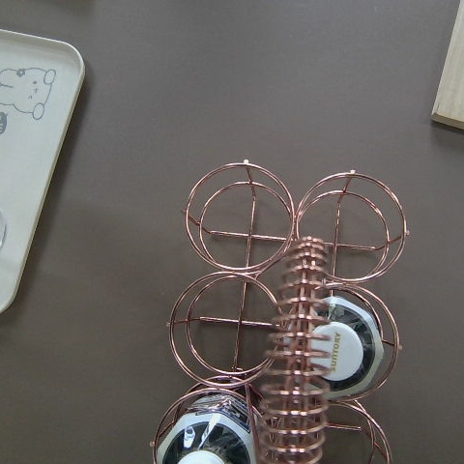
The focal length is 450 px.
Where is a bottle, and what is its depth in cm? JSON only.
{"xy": [355, 340], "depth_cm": 29.5}
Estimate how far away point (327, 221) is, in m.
0.467
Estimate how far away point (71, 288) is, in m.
0.460
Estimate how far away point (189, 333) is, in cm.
45.2
